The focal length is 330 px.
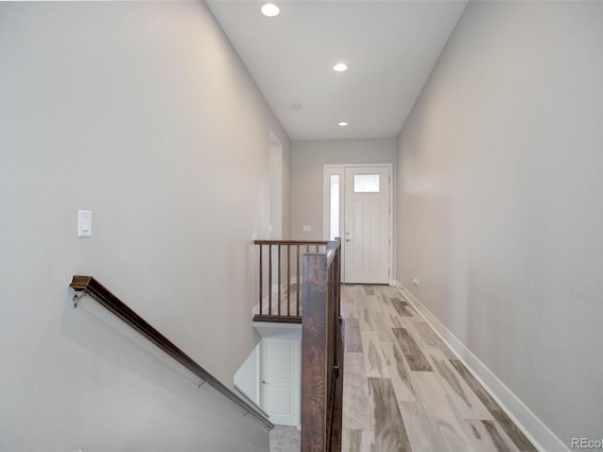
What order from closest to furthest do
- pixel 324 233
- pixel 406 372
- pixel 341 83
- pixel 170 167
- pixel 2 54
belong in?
pixel 2 54, pixel 170 167, pixel 406 372, pixel 341 83, pixel 324 233

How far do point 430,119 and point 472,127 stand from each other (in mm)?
1328

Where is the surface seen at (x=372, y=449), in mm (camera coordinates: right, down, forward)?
(360, 1140, 1689)

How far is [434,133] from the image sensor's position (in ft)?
11.7

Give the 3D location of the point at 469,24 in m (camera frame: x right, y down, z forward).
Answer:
(1.28, -1.53, 2.52)

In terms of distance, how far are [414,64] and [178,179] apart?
2.75 m

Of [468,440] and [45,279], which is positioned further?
[468,440]

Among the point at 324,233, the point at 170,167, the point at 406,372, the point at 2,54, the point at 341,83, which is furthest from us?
the point at 324,233

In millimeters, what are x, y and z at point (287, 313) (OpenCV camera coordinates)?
(-174, 1054, 3984)

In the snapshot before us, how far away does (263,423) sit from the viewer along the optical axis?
144 inches

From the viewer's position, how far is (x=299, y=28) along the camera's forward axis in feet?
9.38

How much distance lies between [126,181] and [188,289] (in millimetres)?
922

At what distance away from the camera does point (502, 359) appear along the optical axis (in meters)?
2.06

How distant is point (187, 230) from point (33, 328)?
1216 mm

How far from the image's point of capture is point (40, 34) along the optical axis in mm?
1224

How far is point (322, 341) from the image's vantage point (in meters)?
1.09

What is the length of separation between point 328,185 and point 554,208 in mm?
4957

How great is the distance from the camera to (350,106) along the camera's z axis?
4694mm

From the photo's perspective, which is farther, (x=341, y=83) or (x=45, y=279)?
(x=341, y=83)

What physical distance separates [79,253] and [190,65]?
5.27 ft

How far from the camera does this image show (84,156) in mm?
1429

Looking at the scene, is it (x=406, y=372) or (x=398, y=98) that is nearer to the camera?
(x=406, y=372)

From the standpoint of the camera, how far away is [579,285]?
1415 millimetres
